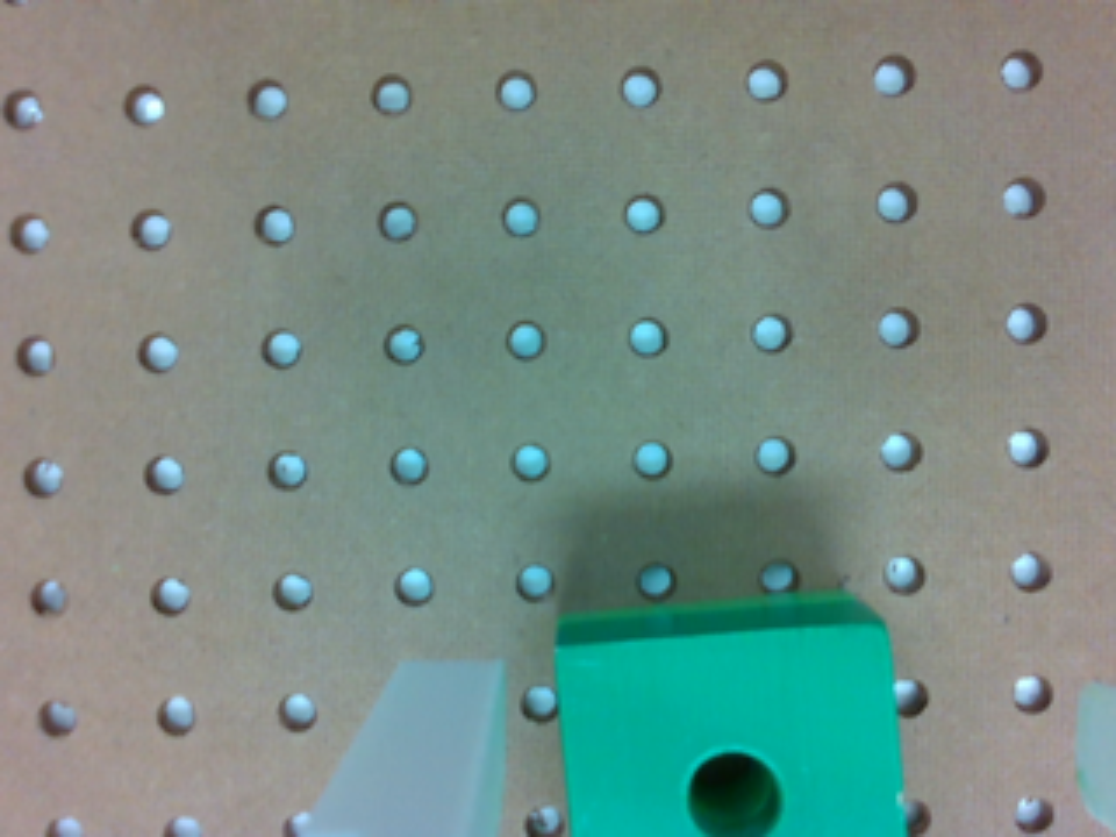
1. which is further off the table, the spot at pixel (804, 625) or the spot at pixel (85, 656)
The spot at pixel (804, 625)
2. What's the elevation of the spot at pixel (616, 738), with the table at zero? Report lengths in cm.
Approximately 3.1 cm
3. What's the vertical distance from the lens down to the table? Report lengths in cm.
Approximately 22.0 cm
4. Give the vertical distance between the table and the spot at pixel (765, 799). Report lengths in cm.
Approximately 2.1 cm
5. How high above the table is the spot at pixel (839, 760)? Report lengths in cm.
Approximately 3.1 cm
